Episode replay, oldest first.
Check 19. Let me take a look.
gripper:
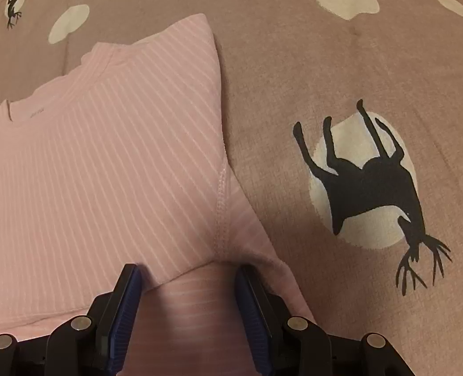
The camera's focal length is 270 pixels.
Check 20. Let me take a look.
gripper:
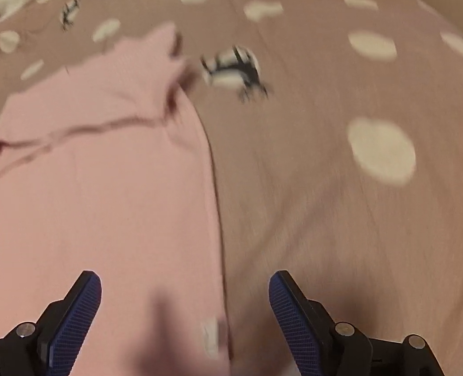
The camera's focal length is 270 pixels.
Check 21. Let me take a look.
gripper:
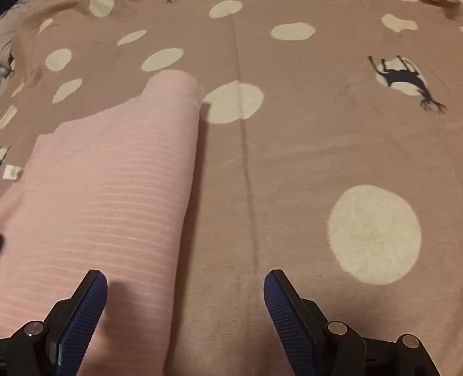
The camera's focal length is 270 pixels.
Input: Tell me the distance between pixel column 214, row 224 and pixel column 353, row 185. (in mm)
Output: Approx. 102 mm
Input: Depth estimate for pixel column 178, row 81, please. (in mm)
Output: Approx. 231 mm
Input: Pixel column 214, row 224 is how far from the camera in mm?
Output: Approx. 185 mm
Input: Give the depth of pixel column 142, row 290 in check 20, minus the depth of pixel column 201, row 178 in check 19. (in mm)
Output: 44 mm
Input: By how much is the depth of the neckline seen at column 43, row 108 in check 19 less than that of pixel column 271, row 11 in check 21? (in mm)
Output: 226 mm
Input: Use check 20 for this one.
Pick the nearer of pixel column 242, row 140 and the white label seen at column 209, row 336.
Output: The white label seen at column 209, row 336
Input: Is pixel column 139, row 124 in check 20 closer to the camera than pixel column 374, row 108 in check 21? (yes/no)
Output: No
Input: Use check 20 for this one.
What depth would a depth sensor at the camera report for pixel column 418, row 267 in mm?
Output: Approx. 151 mm
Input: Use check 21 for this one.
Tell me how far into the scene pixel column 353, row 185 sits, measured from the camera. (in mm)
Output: Approx. 182 mm
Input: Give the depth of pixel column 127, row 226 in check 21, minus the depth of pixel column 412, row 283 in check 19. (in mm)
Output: 42 mm
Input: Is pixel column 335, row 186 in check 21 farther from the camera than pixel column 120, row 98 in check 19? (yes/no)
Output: Yes
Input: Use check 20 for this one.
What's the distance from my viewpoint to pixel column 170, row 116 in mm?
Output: Approx. 258 mm
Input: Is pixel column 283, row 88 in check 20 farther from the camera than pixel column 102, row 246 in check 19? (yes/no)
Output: Yes
